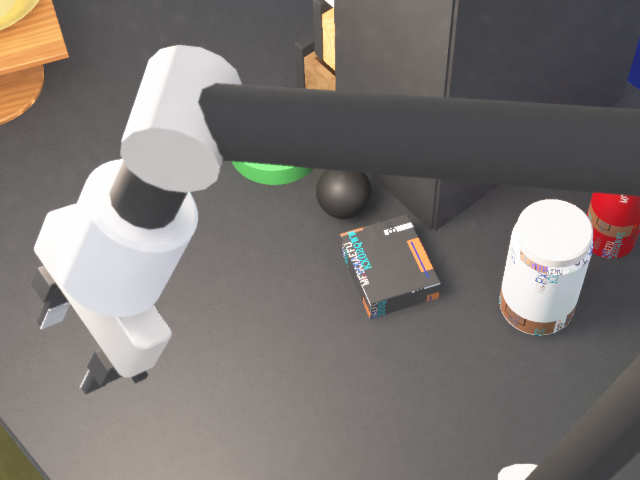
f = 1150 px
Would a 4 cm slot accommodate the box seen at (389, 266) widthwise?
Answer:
No
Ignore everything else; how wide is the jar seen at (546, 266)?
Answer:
7.1 cm
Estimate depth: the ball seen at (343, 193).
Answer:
114.8 cm
